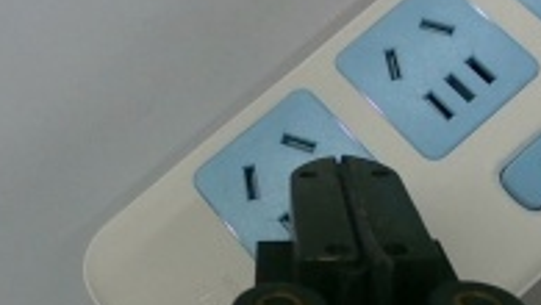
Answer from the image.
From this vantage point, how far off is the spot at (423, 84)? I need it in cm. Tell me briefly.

13.5 centimetres.

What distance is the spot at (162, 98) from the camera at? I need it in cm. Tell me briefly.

17.8 centimetres from the camera.

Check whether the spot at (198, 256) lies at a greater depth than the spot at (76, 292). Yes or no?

no

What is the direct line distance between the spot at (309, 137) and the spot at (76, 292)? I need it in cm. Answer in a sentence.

They're about 7.8 centimetres apart.

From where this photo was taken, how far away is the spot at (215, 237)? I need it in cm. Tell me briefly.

Estimated at 13.1 centimetres.

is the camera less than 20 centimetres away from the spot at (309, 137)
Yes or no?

yes

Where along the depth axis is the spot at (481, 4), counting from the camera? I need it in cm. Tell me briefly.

About 14.0 centimetres.

